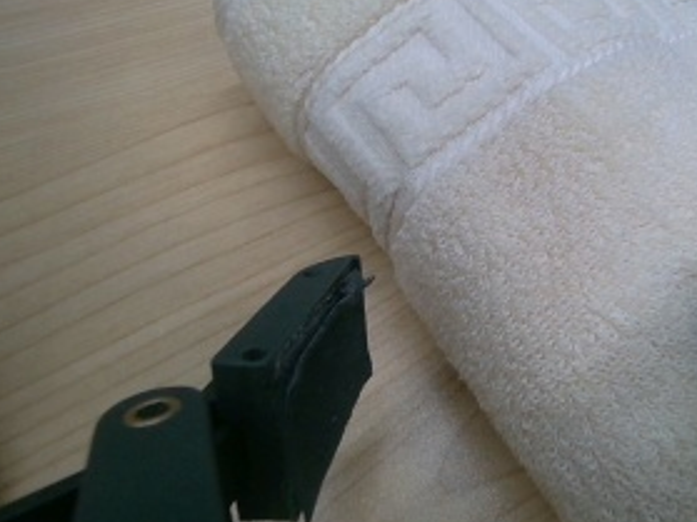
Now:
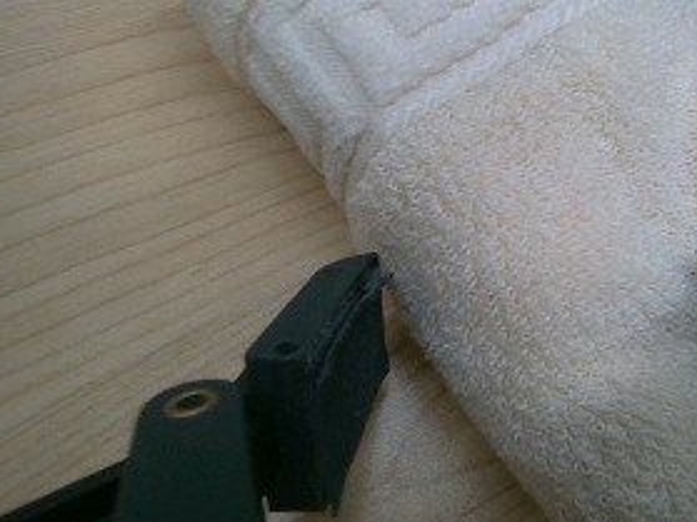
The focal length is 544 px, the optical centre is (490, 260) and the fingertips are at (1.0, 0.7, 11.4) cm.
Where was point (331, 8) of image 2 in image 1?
[369, 91]
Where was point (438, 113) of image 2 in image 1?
[457, 169]
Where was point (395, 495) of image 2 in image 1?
[442, 499]
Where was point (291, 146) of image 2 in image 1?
[341, 202]
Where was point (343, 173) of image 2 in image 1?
[385, 224]
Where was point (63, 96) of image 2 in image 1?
[156, 170]
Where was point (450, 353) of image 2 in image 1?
[474, 375]
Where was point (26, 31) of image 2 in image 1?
[124, 117]
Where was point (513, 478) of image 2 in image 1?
[534, 484]
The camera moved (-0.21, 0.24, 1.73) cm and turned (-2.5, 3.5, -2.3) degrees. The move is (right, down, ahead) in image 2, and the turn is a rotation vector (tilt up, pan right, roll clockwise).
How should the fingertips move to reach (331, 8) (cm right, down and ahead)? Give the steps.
Match in image 1: (369, 91)
Lens distortion: small
Without the rotation = (369, 91) rotated by (2.5, -3.5, 2.3) degrees = (339, 56)
Parallax in y = 56 - 8 = 48 px
Pixels from centre = 56 - 260 = -204 px
Depth = (focal length * move down - pixels from centre * move ahead) / parallax = (544 * 0.24 - (-204) * 1.73) / 48 = (130.56 - (-352.92)) / 48 = 483.48 / 48 = 10.1 cm
Right of the camera = (x - centre x) * depth / focal length = (331 - 490) * 10.1 / 544 = -3.0 cm
Down from the camera = (y - centre y) * depth / focal length = (8 - 260) * 10.1 / 544 = -4.7 cm
Offset = (right, down, depth) - fingertips = (-3.0, -4.7, 10.1) - (1.0, 0.7, 11.4) = (-4.0, -5.4, -1.3) cm
Between the fingers? no
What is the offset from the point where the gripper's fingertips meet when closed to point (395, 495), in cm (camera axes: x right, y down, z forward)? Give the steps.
Match in image 1: (442, 499)
Lens distortion: small
Without the rotation = (442, 499) rotated by (2.5, -3.5, 2.3) degrees = (400, 470)
Parallax in y = 470 - 495 = -25 px
Pixels from centre = 470 - 260 = 210 px
Depth = (focal length * move down - pixels from centre * move ahead) / parallax = (544 * 0.24 - 210 * 1.73) / (-25) = (130.56 - 363.3) / (-25) = -232.74 / (-25) = 9.3 cm
Right of the camera = (x - centre x) * depth / focal length = (395 - 490) * 9.3 / 544 = -1.6 cm
Down from the camera = (y - centre y) * depth / focal length = (495 - 260) * 9.3 / 544 = 4.0 cm
Offset = (right, down, depth) - fingertips = (-1.6, 4.0, 9.3) - (1.0, 0.7, 11.4) = (-2.6, 3.3, -2.1) cm
Between the fingers? no
